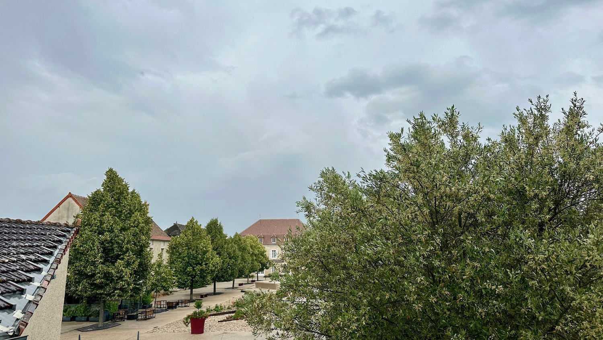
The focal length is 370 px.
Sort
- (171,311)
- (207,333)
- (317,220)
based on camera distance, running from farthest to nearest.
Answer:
(171,311) → (207,333) → (317,220)

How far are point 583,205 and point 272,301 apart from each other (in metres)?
5.90

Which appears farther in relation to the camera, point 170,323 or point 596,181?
point 170,323

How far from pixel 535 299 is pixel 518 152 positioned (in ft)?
7.90

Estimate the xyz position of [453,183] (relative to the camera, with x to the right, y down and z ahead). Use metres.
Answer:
(2.26, 0.19, 5.55)

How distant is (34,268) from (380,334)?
557cm

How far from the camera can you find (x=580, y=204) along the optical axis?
19.7ft

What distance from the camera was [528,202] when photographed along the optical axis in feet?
19.0

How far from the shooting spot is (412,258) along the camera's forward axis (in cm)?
528

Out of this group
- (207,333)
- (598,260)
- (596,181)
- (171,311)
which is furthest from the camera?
(171,311)

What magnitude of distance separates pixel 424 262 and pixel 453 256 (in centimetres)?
70

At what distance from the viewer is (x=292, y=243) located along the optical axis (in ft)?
27.2

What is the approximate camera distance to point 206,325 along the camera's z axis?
21203mm

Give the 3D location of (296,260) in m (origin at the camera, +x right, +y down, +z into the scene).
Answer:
(-0.10, 1.85, 7.70)

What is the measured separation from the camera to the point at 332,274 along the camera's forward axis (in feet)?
23.7

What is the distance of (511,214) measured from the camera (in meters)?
5.73

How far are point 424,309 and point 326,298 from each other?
1.93m

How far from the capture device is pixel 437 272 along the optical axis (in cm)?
568

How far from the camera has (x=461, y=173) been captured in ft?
19.5

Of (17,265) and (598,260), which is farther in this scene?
(17,265)

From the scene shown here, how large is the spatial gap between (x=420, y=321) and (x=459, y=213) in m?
1.83

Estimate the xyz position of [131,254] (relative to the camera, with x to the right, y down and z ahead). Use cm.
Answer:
(-954, 473, 2100)

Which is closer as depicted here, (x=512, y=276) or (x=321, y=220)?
(x=512, y=276)
